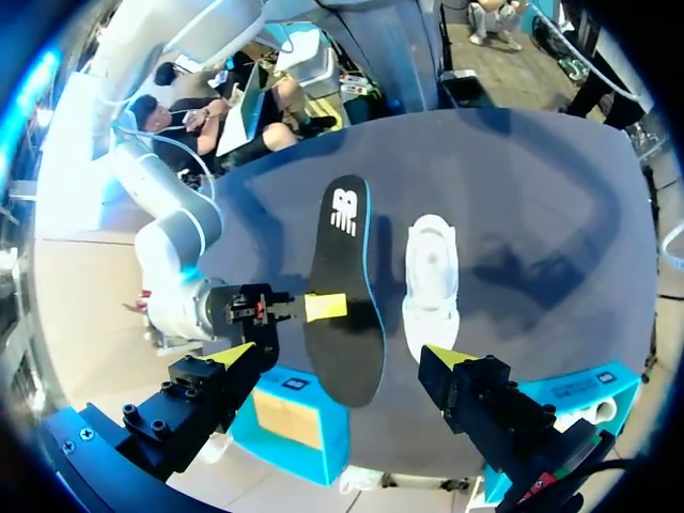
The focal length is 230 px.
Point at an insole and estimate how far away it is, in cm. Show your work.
Position in the image: (345, 280)
Endpoints: (305, 296), (370, 289)
Size in pixels = sqrt((370 - 305)^2 + (296 - 289)^2) = 65 px
Real size ≈ 6.4 cm
Distance from the camera = focal length * real size / size in pixels = 230 * 6.4 / 65 = 22.6 cm
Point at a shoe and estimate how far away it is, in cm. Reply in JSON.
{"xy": [431, 280], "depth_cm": 34.8}
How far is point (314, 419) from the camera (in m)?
0.537
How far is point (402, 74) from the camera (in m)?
0.549
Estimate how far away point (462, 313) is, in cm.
40.1
